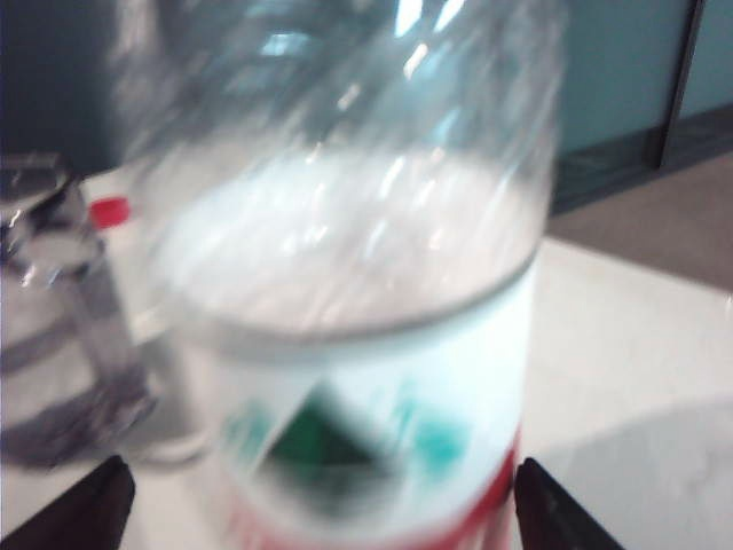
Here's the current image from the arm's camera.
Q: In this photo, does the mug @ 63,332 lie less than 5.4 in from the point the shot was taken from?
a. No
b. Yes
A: a.
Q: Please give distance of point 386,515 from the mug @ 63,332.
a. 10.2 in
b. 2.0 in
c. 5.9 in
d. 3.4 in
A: c.
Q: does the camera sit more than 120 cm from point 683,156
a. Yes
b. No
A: a.
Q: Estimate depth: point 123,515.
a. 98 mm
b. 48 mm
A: a.
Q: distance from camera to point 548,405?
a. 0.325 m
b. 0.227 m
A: b.
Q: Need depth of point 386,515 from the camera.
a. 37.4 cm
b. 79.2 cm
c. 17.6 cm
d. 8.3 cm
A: d.
